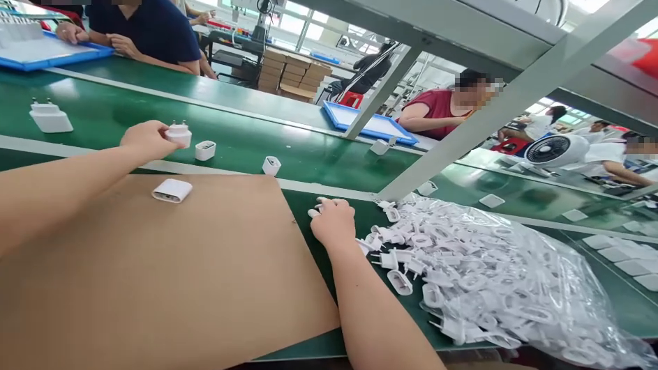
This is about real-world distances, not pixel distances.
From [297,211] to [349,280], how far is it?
0.195m

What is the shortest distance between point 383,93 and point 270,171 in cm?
58.0

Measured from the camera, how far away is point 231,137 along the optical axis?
613mm

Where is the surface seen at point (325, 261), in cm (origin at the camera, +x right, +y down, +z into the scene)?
(-0.9, 17.4, 37.8)

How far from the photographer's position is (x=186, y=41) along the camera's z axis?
910 millimetres

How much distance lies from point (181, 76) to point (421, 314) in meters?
1.358

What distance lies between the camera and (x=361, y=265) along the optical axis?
0.328m

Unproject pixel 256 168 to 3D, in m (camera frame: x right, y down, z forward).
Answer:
(-0.185, -0.055, 0.526)

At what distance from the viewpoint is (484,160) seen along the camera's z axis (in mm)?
1603

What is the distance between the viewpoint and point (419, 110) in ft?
4.602

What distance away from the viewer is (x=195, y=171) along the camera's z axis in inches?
16.07

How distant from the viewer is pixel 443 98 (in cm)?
132.7

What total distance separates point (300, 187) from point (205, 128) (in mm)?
409

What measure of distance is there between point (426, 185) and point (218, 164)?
2.054 ft

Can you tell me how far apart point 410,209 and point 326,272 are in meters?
0.330

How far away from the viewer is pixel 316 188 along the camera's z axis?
54.2cm

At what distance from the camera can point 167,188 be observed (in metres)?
0.331

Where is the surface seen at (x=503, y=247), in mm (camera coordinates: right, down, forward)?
(354, 172, 522)
